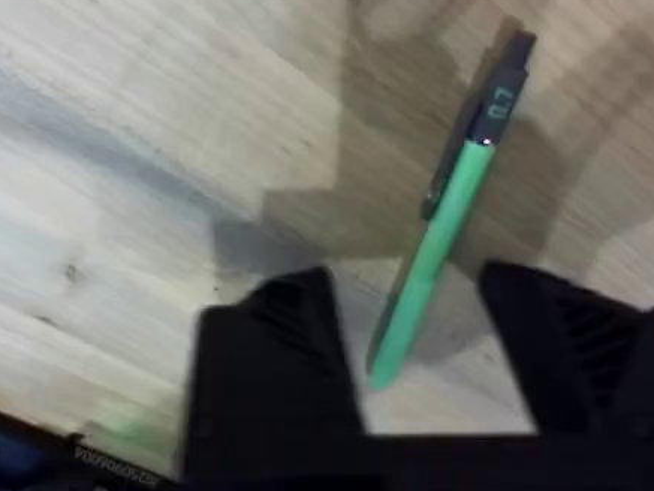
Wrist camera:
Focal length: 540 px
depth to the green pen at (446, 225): 19.3 cm
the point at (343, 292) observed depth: 21.3 cm
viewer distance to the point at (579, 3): 16.5 cm
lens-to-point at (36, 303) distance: 20.2 cm
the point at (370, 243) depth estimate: 20.2 cm
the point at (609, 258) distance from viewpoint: 21.6 cm
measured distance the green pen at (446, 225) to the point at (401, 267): 2.6 cm
